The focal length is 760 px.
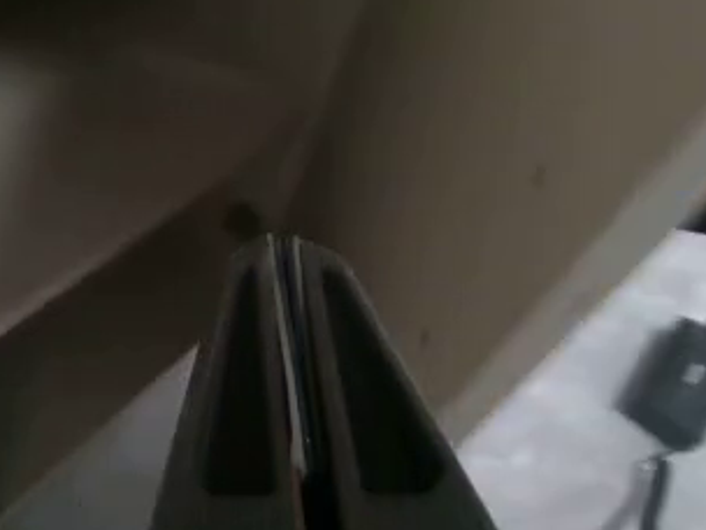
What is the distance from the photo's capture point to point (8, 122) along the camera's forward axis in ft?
1.768

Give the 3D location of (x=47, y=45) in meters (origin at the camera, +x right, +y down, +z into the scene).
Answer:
(-0.255, -0.185, 0.609)

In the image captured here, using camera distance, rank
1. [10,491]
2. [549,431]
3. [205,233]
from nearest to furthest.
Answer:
[10,491]
[205,233]
[549,431]

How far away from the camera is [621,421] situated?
3.586ft

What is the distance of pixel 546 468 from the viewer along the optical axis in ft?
3.281

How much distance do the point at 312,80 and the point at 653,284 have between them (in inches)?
33.53

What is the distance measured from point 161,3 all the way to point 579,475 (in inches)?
30.06

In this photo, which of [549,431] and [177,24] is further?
[549,431]

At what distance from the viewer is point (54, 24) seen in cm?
63.0

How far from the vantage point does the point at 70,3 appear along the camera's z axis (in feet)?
2.151

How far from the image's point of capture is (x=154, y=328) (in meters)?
0.769

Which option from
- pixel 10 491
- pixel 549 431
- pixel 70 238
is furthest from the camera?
pixel 549 431

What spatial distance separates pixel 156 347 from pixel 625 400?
684 millimetres

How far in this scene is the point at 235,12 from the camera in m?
0.630

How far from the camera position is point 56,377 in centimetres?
69.9

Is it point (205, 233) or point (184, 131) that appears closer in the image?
point (184, 131)

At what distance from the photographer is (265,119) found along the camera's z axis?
0.623m

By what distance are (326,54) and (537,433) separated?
630mm

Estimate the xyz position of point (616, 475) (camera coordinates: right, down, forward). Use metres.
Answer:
(0.337, 0.275, 1.037)

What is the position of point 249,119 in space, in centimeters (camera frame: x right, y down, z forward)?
(-8.6, -11.9, 62.0)

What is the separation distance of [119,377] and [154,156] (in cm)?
26.5

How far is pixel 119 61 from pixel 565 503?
0.745 meters

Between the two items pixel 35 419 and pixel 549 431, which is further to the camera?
pixel 549 431
